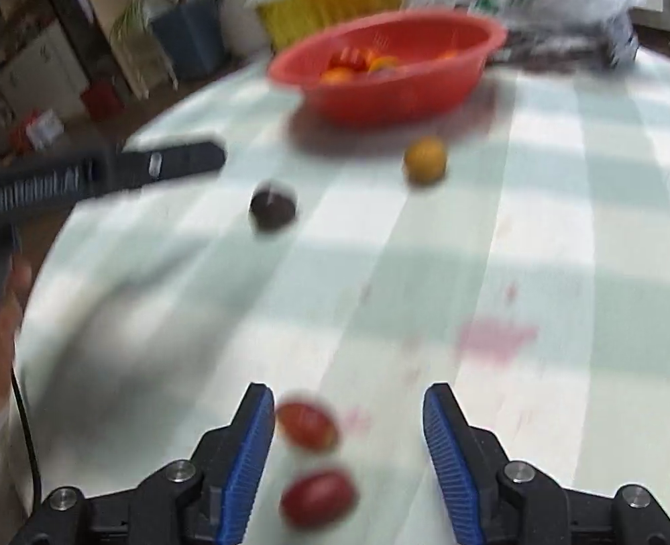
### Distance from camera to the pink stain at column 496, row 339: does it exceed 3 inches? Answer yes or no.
yes

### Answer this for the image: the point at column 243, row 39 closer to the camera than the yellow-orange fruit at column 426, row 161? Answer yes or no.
no

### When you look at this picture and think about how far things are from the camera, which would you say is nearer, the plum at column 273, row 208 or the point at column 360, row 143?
plum at column 273, row 208

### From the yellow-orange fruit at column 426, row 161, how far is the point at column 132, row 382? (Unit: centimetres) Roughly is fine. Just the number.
20

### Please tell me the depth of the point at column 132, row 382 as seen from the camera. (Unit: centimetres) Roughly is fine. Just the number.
19

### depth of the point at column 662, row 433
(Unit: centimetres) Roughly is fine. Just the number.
11

